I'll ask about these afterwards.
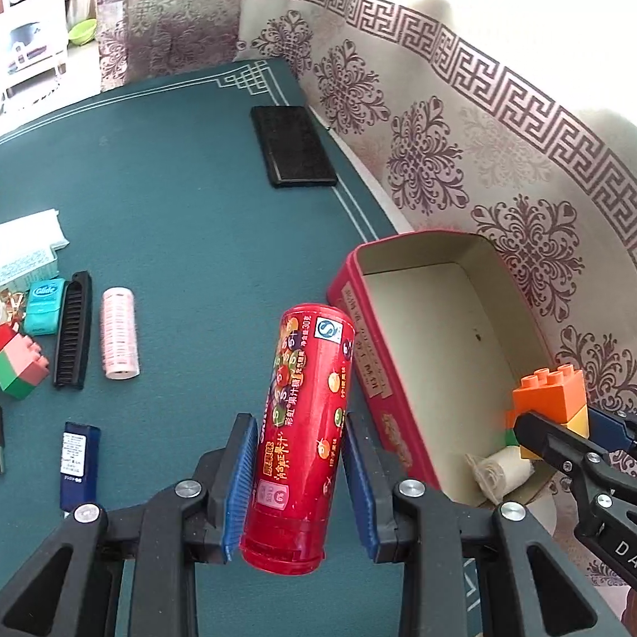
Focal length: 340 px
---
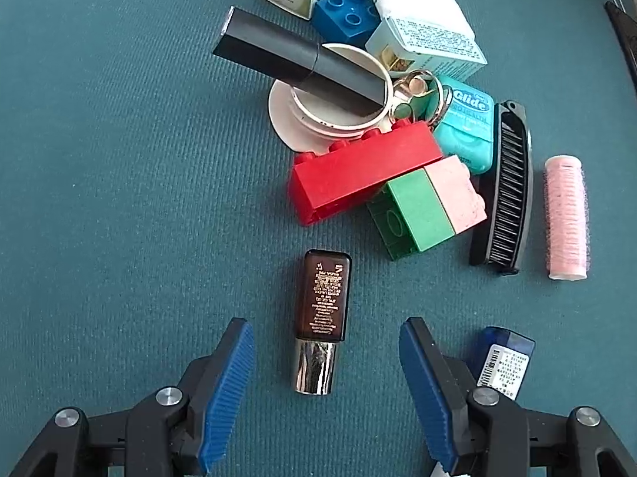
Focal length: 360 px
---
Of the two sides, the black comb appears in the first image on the left.
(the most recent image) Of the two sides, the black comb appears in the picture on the right.
